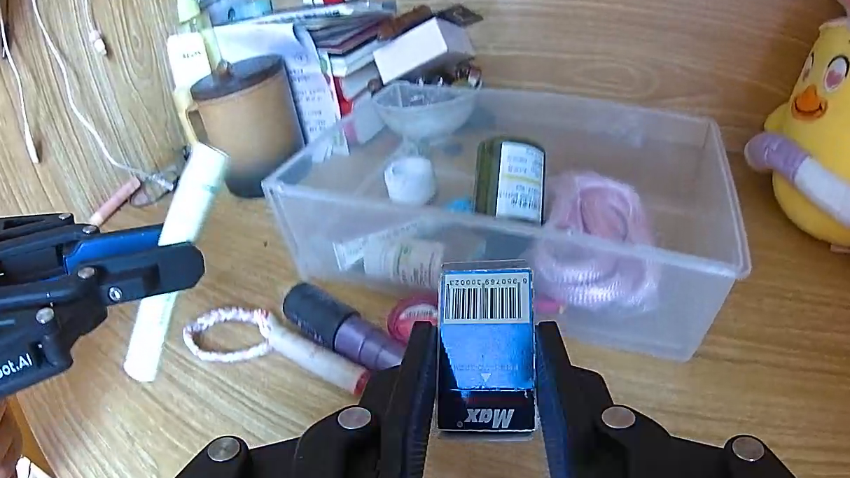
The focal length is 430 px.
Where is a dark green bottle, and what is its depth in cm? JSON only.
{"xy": [510, 179], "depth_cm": 23.7}
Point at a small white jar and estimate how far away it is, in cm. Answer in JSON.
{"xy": [410, 179], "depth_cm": 31.5}
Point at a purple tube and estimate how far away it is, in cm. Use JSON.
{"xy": [339, 326], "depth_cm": 21.6}
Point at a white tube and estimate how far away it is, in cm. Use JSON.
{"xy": [185, 214], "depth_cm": 13.8}
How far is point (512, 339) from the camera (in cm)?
11.6
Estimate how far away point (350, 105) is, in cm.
38.7
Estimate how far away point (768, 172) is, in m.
0.349
